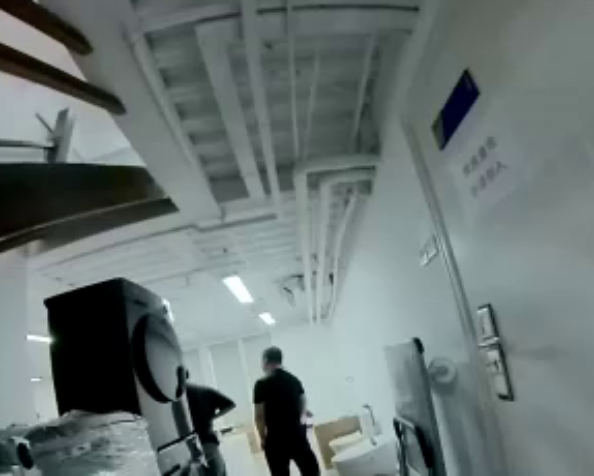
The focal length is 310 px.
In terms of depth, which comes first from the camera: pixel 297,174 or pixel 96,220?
It looks like pixel 297,174 is nearer.

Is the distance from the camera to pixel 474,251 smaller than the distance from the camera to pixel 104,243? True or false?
True

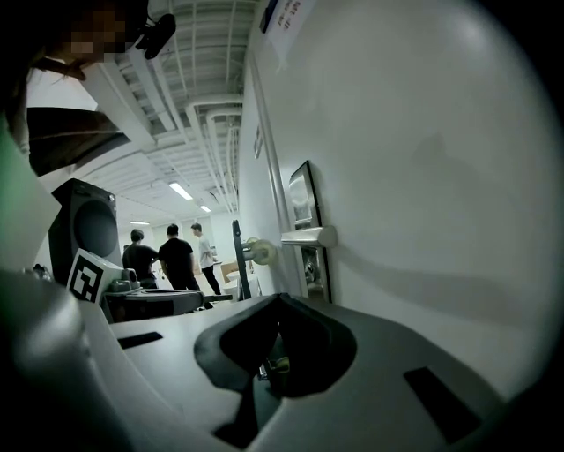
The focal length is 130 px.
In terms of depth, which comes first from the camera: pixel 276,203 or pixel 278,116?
It looks like pixel 278,116 is nearer.

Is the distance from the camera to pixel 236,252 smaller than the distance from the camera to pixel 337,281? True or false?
False

